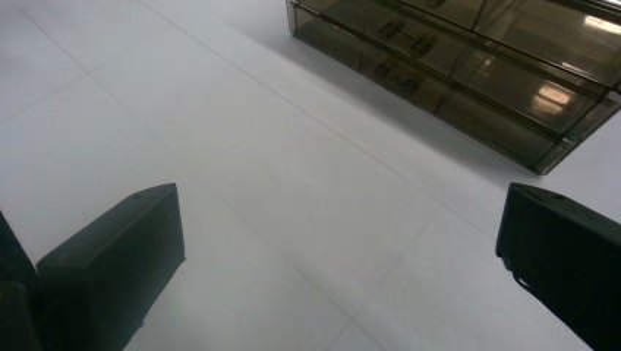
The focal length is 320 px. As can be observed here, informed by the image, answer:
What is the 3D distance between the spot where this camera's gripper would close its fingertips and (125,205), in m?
0.06

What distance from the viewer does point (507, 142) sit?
0.21 m

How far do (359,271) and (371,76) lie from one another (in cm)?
15.5

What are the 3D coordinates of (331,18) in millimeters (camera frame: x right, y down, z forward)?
(17, -122, 244)

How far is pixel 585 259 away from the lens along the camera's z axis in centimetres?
6.6

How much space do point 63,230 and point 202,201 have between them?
9.2 cm

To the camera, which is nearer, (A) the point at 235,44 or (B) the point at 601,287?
(B) the point at 601,287

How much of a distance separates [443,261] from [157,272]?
16.0 centimetres

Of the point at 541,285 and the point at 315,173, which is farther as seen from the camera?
the point at 315,173

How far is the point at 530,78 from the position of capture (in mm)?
172

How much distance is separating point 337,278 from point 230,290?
62mm

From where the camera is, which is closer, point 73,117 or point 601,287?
point 601,287

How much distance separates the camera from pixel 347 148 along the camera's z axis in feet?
0.75

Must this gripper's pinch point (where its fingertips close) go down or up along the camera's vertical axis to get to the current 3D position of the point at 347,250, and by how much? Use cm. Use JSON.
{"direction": "down", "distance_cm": 3.7}

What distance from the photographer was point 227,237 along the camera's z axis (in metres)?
0.20

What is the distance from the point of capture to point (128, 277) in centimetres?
6.6

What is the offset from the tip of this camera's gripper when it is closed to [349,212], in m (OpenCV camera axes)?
(0.017, 0.015, 0.091)

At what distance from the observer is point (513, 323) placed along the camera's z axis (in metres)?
0.17

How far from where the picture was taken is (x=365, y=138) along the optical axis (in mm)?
231

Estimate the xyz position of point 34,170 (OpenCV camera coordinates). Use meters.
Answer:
(-0.203, -0.004, 0.233)

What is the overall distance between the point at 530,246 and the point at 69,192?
266 mm

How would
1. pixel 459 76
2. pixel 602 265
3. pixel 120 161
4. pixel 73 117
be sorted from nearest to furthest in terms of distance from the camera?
pixel 602 265 < pixel 459 76 < pixel 120 161 < pixel 73 117

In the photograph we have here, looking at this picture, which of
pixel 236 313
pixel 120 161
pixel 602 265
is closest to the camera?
pixel 602 265

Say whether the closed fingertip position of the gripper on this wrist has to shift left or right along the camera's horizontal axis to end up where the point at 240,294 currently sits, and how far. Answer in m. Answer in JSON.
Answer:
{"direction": "left", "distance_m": 0.048}

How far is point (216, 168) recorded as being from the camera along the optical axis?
226mm

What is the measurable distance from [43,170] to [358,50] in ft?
0.83

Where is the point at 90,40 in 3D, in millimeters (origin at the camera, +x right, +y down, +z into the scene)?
(-213, -133, 307)
